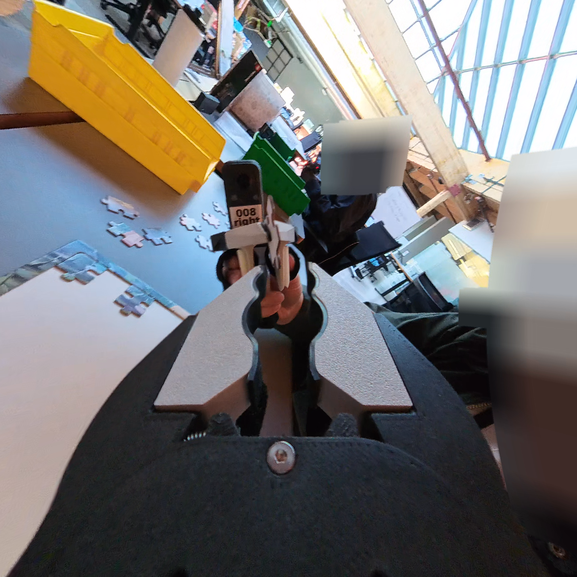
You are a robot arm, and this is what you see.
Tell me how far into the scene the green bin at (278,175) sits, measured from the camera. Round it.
approximately 86cm
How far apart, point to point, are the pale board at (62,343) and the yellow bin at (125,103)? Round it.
approximately 40cm
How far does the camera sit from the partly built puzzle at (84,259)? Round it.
approximately 27cm
